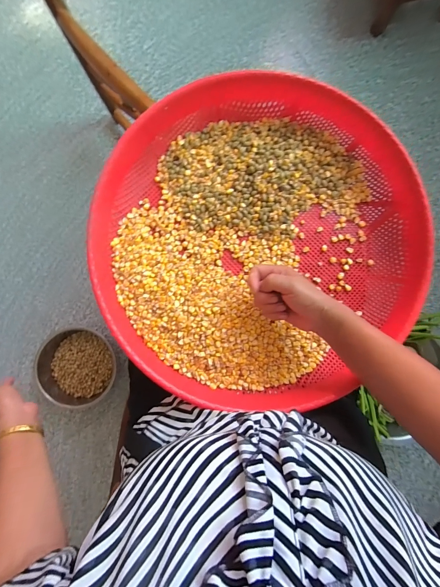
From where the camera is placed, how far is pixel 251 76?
1.300ft

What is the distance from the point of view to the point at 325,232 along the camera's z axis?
44.3cm

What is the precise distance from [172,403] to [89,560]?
0.717 feet

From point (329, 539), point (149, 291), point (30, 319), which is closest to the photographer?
point (329, 539)

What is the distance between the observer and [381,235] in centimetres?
44.4

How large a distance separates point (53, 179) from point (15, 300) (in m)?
0.389

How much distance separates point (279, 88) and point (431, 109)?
0.784 metres

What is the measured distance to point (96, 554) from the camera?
0.196 metres

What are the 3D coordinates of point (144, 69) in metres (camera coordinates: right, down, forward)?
(-0.237, -0.710, 0.866)

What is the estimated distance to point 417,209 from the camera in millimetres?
390

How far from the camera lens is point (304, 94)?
0.412m

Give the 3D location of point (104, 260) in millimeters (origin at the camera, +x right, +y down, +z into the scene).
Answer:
(-165, -48, 394)

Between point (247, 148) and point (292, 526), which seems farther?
point (247, 148)

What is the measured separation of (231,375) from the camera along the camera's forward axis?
1.381 feet

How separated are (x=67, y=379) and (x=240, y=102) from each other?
79.8 centimetres

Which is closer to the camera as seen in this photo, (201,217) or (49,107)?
(201,217)

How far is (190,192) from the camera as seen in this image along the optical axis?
0.431 meters

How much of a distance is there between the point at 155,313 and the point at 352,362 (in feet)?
0.895

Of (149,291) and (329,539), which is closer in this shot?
(329,539)

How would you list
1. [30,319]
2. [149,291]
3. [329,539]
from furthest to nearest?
[30,319], [149,291], [329,539]

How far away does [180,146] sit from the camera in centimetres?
43.0

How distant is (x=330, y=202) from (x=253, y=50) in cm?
75.9

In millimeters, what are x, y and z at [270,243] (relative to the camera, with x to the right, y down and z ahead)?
(80, -80, 438)
